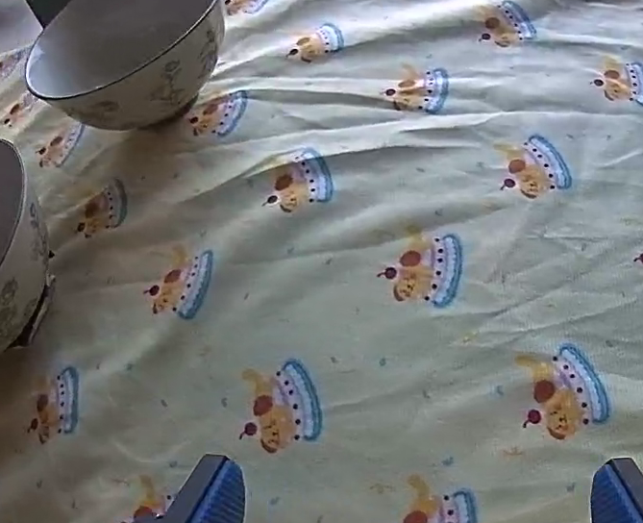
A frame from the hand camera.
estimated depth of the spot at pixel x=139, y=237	30.4 cm
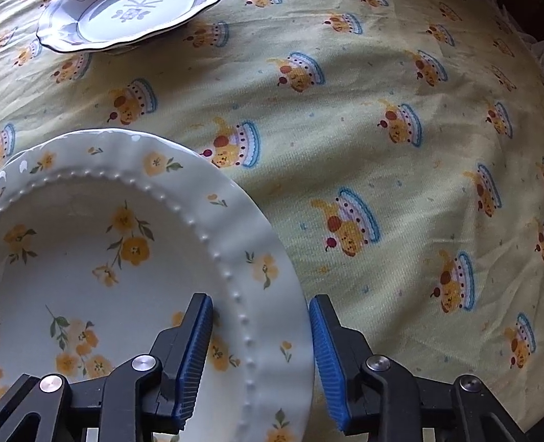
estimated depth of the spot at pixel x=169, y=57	20.4 cm
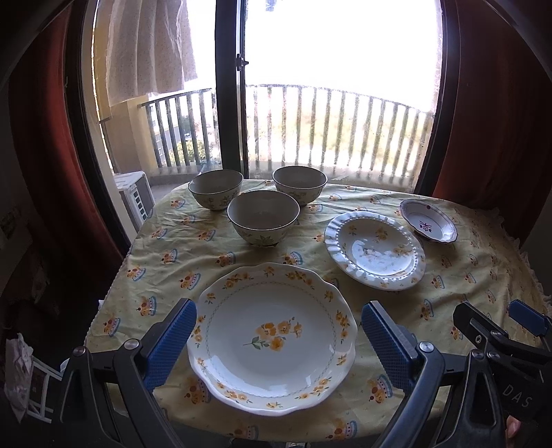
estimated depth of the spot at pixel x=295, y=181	51.3 cm
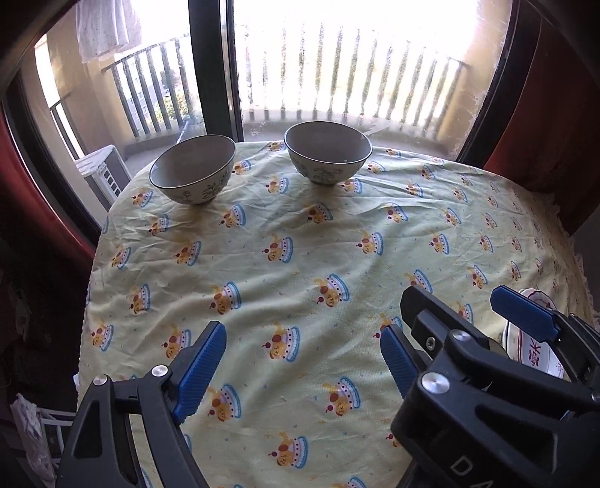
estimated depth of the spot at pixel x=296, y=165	29.6 cm
